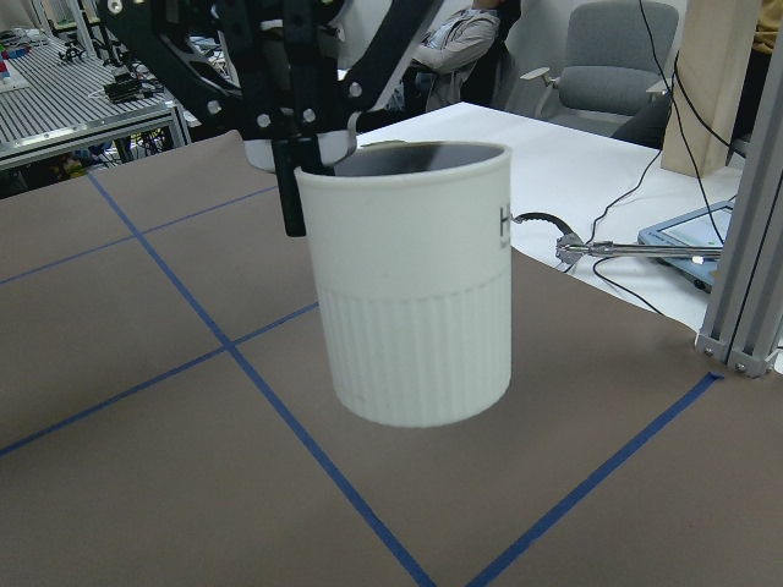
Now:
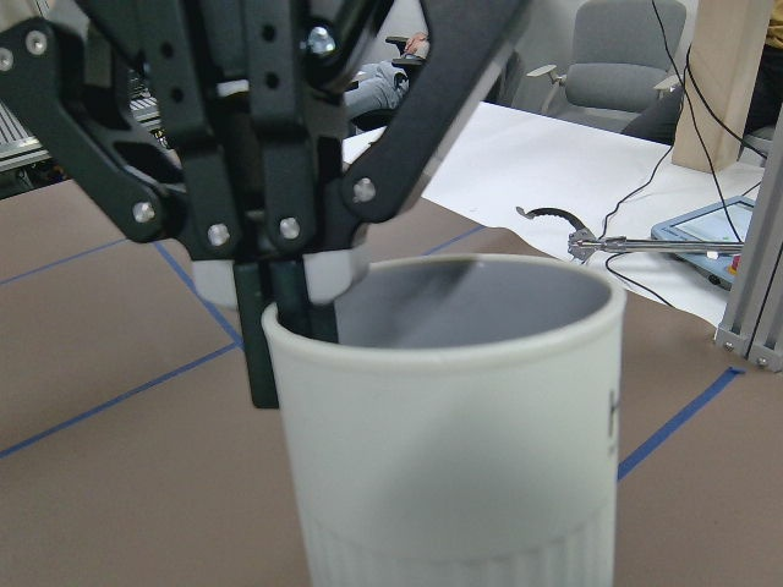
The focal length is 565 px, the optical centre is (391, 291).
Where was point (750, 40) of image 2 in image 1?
[737, 46]
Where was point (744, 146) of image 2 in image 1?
[732, 151]
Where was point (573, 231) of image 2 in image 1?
[560, 236]
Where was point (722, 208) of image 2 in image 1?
[708, 213]
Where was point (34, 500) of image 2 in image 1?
[22, 503]
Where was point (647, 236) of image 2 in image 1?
[635, 241]
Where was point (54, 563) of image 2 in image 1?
[41, 565]
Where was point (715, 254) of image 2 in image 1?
[700, 259]
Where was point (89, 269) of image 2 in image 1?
[80, 272]
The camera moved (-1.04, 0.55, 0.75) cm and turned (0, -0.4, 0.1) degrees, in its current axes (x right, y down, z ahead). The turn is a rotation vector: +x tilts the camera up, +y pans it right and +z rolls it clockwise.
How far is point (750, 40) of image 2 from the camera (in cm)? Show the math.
In image 1: (737, 46)
Lens distortion: small
With the camera's turn undone = (737, 46) rotated by (0, 0.4, -0.1) degrees = (742, 44)
Shift in x = 742 - 750 = -8 px, too small to triangulate
Depth ~ 102.5 cm
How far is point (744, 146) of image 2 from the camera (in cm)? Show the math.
In image 1: (732, 151)
Lens distortion: small
With the camera's turn undone = (732, 151) rotated by (0, 0.4, -0.1) degrees = (737, 150)
Shift in x = 737 - 744 = -7 px, too small to triangulate
Depth ~ 114.5 cm
